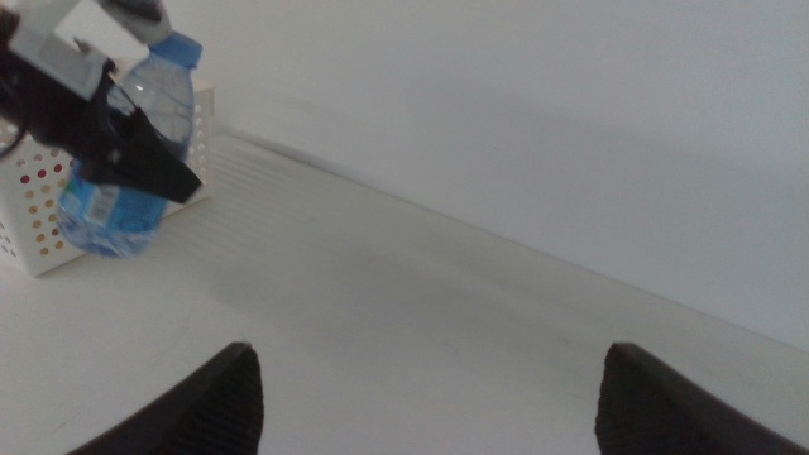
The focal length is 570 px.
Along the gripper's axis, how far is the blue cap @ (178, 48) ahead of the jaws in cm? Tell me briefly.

About 33.6 cm, forward only.

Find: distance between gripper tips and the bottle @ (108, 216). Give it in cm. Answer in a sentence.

I estimate 33.7 cm.

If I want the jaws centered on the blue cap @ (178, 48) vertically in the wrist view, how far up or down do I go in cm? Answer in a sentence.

Go 4.8 cm up.

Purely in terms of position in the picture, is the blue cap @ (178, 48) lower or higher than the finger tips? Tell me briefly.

In the picture, the blue cap @ (178, 48) appears higher than the finger tips.

